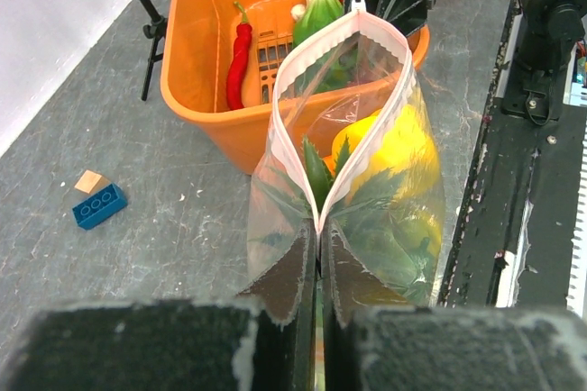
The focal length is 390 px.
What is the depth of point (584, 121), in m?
0.482
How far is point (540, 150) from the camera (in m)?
0.472
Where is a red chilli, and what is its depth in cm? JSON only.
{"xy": [237, 71], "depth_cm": 57.1}
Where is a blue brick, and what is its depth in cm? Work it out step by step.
Pixel: (104, 204)
Endpoints: (77, 221), (122, 192)
Apparent size = sqrt((122 - 77)**2 + (221 - 192)**2) = 54 px
True size ~ 7.1 cm
Distance = focal length * true size / apparent size = 390 * 7.1 / 54 = 51.3 cm
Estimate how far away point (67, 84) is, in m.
0.685
